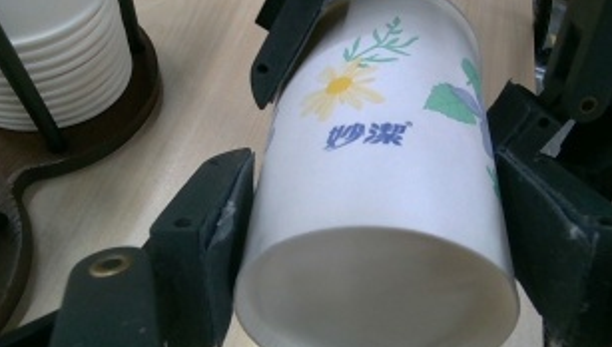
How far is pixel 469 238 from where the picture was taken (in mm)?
62

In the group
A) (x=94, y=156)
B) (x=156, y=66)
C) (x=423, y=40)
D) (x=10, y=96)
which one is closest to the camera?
(x=423, y=40)

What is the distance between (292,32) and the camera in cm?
9.8

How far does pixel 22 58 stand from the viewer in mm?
152

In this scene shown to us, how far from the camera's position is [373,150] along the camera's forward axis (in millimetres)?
68

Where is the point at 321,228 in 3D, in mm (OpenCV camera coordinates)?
(2, 8, 61)

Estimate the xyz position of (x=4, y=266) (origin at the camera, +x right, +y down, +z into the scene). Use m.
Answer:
(-0.109, 0.034, 0.165)

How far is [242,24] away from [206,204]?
21.3 cm

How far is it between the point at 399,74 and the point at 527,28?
0.946 feet

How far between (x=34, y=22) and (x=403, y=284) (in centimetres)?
14.9

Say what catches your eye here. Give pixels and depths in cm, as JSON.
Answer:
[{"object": "cup", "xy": [389, 172], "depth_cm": 6.4}]

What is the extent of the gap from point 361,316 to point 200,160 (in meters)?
0.15

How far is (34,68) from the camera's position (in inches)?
6.19

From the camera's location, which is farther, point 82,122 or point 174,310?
point 82,122

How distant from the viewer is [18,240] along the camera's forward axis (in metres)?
0.17

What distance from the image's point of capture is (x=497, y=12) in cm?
31.3

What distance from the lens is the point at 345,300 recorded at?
0.240 ft

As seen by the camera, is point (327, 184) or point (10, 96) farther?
point (10, 96)
